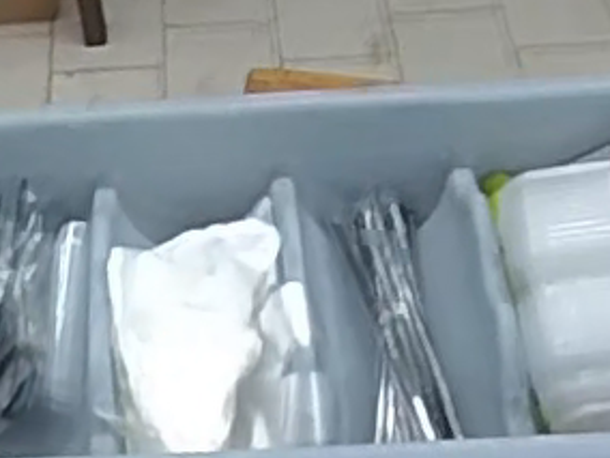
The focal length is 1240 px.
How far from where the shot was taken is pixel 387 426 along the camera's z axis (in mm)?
740

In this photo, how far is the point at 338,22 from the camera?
2.295 metres

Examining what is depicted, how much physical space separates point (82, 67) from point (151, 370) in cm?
158.9

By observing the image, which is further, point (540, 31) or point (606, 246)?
point (540, 31)

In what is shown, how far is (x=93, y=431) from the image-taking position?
70.9 cm

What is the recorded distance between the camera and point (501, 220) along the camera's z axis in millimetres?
788

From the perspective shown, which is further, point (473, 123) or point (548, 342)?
point (473, 123)

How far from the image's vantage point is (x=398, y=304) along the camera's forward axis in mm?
792

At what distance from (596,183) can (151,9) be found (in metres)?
1.641

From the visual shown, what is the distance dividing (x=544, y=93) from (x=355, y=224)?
0.157 m

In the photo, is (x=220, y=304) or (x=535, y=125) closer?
(x=220, y=304)

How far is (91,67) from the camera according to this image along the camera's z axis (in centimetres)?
224.7

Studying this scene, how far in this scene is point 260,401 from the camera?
2.454 ft

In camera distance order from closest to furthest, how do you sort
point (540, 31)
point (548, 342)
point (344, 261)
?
point (548, 342) < point (344, 261) < point (540, 31)

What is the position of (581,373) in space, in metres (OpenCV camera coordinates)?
(0.149, 0.078, 0.690)

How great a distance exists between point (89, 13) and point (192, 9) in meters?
0.212

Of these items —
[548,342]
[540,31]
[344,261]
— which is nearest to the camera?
[548,342]

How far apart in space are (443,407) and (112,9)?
1673 millimetres

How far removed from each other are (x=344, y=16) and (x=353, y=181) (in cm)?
150.0

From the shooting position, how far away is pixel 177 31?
2.276m

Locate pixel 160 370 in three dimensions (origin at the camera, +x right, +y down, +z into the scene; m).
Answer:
(-0.086, 0.084, 0.730)

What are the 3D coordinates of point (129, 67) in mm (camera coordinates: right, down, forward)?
(-320, -295, 2240)

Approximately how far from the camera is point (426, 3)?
233.4 centimetres
